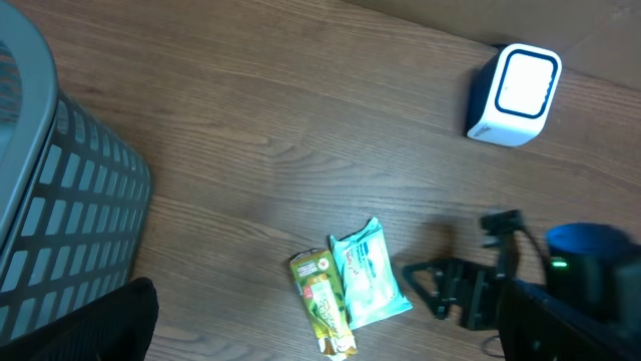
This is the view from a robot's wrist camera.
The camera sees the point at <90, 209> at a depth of 283 mm.
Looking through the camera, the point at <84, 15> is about 483 mm away.
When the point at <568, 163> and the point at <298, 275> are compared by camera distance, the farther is the point at <568, 163>.
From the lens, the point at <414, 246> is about 471 mm away.
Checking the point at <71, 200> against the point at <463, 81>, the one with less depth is the point at <71, 200>.
